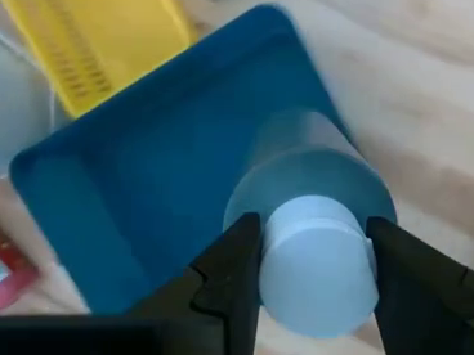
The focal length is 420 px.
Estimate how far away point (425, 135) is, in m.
0.323
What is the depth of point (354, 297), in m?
0.087
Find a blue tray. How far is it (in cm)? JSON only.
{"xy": [125, 182], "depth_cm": 38.4}
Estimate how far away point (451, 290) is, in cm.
6.5
